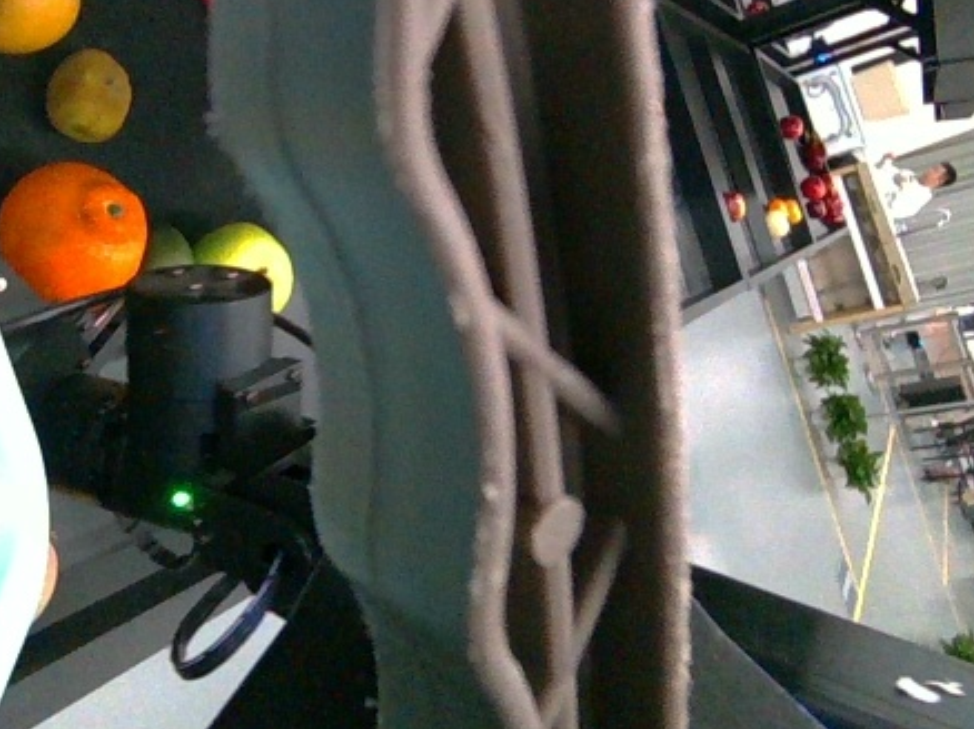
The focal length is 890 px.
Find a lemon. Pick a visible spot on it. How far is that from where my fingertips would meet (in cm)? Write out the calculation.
Where the fingertips would meet: pixel (456, 431), depth ~ 10.2 cm
Lemon: pixel (92, 92), depth ~ 59.0 cm
Ahead = object depth - fingertip depth = 59.0 - 10.2 = 48.8 cm
Right of the fingertips ~ -20.0 cm
Down from the fingertips ~ -12.3 cm
Straight-line distance = sqrt(ahead**2 + right**2 + down**2) = sqrt(48.8**2 + (-20.0)**2 + (-12.3)**2) = 54.2 cm
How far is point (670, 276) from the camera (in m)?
0.068
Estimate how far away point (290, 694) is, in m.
0.062
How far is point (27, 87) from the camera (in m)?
0.589
